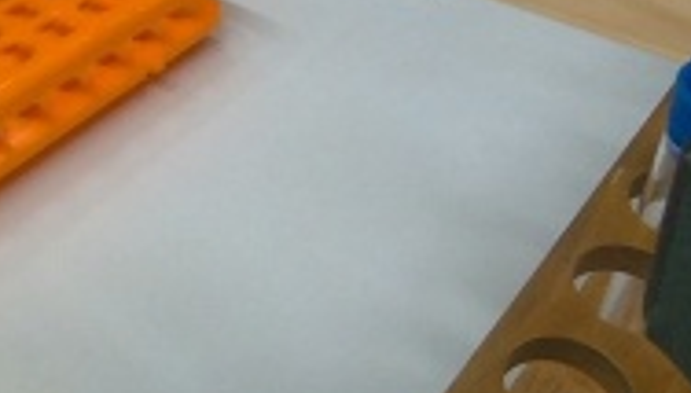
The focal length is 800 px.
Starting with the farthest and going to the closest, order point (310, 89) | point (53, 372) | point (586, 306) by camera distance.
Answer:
1. point (310, 89)
2. point (53, 372)
3. point (586, 306)

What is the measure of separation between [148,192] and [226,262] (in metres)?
0.047

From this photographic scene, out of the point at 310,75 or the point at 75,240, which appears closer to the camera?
the point at 75,240

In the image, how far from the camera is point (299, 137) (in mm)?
335

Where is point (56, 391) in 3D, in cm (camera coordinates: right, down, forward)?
(-9.1, 6.3, 24.8)

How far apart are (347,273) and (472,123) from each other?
9.6 cm

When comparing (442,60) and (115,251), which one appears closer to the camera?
(115,251)

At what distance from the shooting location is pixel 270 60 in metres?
0.371

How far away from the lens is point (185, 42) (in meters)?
0.351

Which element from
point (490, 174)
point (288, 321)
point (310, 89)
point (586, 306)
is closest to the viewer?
point (586, 306)

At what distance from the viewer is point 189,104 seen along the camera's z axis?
0.347 m

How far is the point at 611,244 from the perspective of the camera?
190mm

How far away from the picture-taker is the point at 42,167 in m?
0.316

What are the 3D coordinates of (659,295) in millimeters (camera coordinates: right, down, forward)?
(32, 10, 95)

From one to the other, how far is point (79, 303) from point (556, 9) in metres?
0.297

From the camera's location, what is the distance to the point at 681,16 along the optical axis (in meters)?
0.440

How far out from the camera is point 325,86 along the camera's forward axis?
1.179 ft

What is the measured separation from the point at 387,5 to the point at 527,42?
0.224 ft

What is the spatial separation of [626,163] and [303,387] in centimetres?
11.5

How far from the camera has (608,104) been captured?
1.170 ft

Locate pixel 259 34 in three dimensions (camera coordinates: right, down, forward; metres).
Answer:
(-0.042, -0.079, 0.384)

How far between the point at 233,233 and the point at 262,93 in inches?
3.23

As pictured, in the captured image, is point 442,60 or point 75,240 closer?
point 75,240
